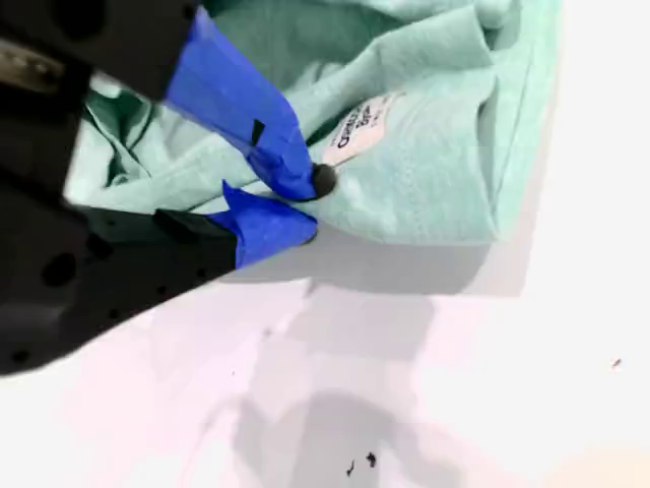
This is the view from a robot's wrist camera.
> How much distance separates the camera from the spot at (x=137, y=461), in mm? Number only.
159
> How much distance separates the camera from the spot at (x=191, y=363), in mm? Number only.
164
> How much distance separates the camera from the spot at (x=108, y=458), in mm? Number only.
166
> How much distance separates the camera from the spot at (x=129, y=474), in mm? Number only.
158
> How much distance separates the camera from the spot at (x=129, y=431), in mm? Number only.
166
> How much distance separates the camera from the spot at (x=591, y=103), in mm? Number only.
128
